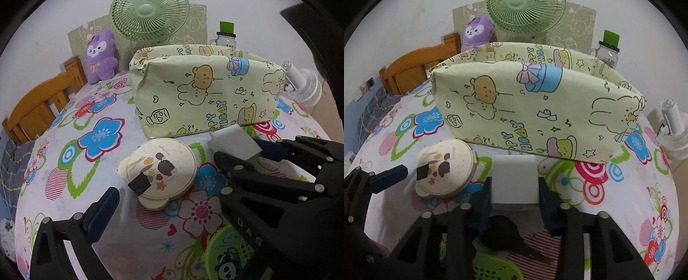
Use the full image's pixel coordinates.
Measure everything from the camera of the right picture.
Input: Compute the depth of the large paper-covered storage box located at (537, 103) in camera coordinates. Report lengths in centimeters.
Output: around 9 cm
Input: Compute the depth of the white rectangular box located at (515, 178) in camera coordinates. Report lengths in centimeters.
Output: around 10 cm
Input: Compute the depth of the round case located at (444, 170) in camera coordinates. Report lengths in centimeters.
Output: around 13 cm
